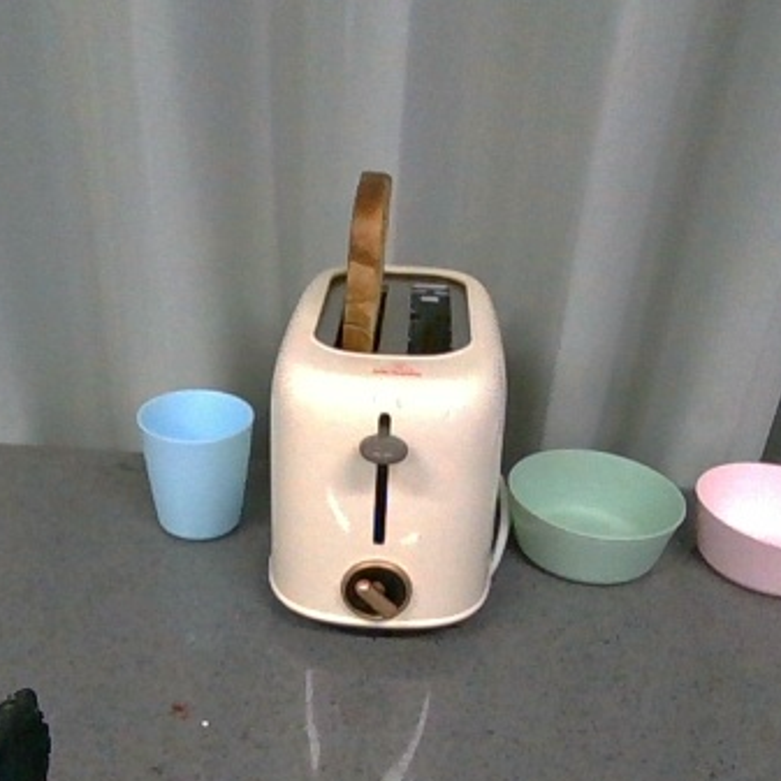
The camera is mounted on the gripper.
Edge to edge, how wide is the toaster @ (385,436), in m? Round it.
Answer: 0.12 meters.
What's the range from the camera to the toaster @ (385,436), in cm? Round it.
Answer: 47 centimeters.
